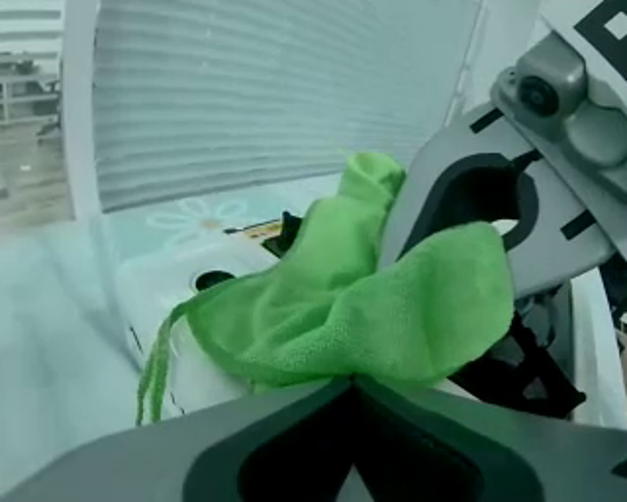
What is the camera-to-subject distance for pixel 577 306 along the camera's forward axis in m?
0.200

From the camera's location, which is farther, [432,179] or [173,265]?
[173,265]

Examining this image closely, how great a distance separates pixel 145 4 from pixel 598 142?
1.439 feet

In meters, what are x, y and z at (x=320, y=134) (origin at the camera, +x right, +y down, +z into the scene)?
(0.012, -0.245, 0.590)

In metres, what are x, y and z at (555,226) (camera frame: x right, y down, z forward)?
(0.095, -0.008, 0.094)

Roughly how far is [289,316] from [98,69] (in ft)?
1.210

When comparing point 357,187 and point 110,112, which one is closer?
point 357,187

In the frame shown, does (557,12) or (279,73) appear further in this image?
(279,73)

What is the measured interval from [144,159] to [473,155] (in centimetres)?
40.6

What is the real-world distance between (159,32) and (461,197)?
1.300ft

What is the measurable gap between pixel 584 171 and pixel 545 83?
0.037m

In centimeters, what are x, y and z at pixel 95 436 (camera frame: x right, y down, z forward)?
(-13.0, 11.0, 14.1)

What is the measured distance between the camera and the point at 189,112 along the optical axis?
0.382 meters

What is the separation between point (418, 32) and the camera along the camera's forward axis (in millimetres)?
619

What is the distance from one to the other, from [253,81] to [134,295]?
15.85 inches

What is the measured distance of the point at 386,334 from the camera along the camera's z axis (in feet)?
0.369

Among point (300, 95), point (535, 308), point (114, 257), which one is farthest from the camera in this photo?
point (300, 95)

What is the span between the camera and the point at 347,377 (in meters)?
0.109

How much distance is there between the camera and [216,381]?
12.7 centimetres

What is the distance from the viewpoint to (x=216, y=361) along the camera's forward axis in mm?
127

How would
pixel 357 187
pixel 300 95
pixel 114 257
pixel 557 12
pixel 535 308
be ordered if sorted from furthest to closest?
pixel 300 95 → pixel 114 257 → pixel 535 308 → pixel 357 187 → pixel 557 12

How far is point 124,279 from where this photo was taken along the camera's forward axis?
0.154m

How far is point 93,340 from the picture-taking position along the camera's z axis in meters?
0.194
